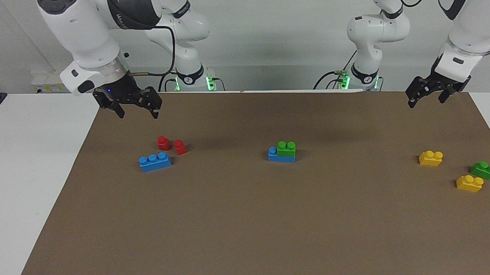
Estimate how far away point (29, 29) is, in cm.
161.2
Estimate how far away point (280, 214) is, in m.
0.921
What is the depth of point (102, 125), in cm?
111.5
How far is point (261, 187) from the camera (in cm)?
97.2
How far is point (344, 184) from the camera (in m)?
0.989
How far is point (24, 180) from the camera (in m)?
0.972
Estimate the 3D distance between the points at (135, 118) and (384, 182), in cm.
98.3
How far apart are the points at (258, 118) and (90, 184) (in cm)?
63.4
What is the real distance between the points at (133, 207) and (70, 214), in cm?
19.1
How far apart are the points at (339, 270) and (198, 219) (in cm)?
45.7
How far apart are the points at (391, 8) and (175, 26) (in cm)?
81.2
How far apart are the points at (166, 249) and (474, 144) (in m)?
1.161
